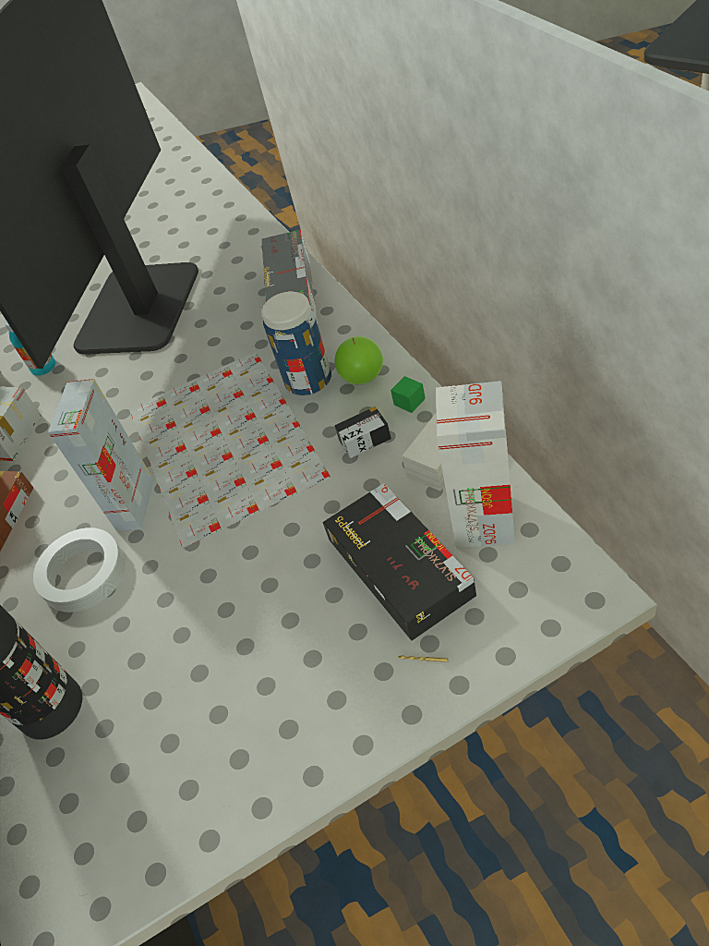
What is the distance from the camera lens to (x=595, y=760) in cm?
151.0

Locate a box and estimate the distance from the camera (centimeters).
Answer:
(475, 463), 86.2 centimeters

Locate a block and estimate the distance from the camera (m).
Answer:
(408, 394), 1.116 m

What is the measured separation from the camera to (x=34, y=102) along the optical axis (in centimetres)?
113.0

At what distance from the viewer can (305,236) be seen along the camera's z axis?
2.49m

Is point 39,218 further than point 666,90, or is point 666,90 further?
point 39,218

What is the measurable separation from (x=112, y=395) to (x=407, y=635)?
0.64 metres

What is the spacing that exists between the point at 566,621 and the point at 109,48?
1114 millimetres

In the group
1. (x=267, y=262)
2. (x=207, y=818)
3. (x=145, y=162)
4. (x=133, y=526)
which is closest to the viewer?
(x=207, y=818)

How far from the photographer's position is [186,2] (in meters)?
3.00

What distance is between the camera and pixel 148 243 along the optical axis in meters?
1.54

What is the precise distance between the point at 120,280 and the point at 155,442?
1.021 feet

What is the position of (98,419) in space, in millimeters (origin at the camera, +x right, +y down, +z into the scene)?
(-307, -64, 1003)

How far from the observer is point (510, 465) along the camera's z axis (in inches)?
41.14

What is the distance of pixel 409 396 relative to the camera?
1113 mm

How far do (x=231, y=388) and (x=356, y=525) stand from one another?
36.7cm

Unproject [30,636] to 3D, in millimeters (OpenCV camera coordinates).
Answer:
(-337, 170, 867)

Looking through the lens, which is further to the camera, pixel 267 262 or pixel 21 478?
pixel 267 262

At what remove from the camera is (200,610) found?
995mm
